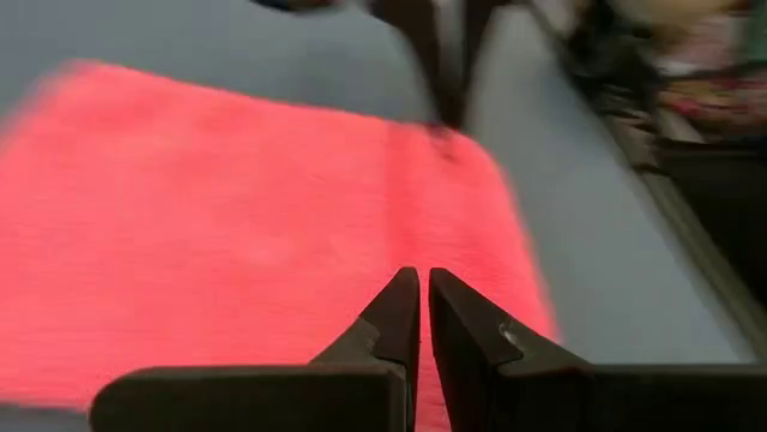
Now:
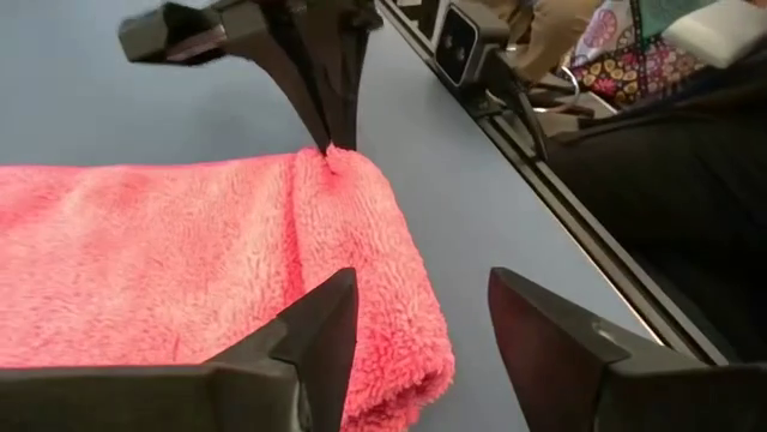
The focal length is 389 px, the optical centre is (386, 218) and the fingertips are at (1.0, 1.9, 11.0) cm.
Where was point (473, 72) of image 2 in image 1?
[607, 64]
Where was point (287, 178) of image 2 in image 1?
[396, 150]
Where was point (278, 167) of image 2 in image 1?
[387, 135]
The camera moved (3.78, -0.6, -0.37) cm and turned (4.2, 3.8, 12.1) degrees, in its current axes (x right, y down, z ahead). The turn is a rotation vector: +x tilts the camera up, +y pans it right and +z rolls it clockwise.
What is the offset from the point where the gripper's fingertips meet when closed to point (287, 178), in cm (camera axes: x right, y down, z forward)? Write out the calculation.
Same point in image 1: (396, 150)
Lens distortion: small
With the camera's turn undone = (396, 150) rotated by (-4.2, -3.8, -12.1) degrees = (359, 181)
Parallax in x = 359 - 287 = 72 px
Pixels from centre = 359 - 386 = -27 px
Depth = (focal length * move right - pixels from centre * move ahead) / parallax = (389 * 3.78 - (-27) * (-0.37)) / 72 = (1470.42 - 9.99) / 72 = 1460.43 / 72 = 20.3 cm
Right of the camera = (x - centre x) * depth / focal length = (287 - 386) * 20.3 / 389 = -5.2 cm
Down from the camera = (y - centre y) * depth / focal length = (178 - 218) * 20.3 / 389 = -2.1 cm
From the fingertips = (right, down, depth) - fingertips = (-5.2, -2.1, 20.3) - (1.0, 1.9, 11.0) = (-6.2, -4.0, 9.3) cm
Would the fingertips close on that exact spot? no
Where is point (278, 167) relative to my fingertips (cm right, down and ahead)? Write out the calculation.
Same point in image 1: (387, 135)
Lens distortion: small
With the camera's turn undone = (387, 135) rotated by (-4.2, -3.8, -12.1) degrees = (347, 168)
Parallax in x = 347 - 278 = 69 px
Pixels from centre = 347 - 386 = -39 px
Depth = (focal length * move right - pixels from centre * move ahead) / parallax = (389 * 3.78 - (-39) * (-0.37)) / 69 = (1470.42 - 14.43) / 69 = 1455.99 / 69 = 21.1 cm
Right of the camera = (x - centre x) * depth / focal length = (278 - 386) * 21.1 / 389 = -5.9 cm
Down from the camera = (y - centre y) * depth / focal length = (167 - 218) * 21.1 / 389 = -2.8 cm
From the fingertips = (right, down, depth) - fingertips = (-5.9, -2.8, 21.1) - (1.0, 1.9, 11.0) = (-6.9, -4.7, 10.1) cm
Would the fingertips close on that exact spot? no
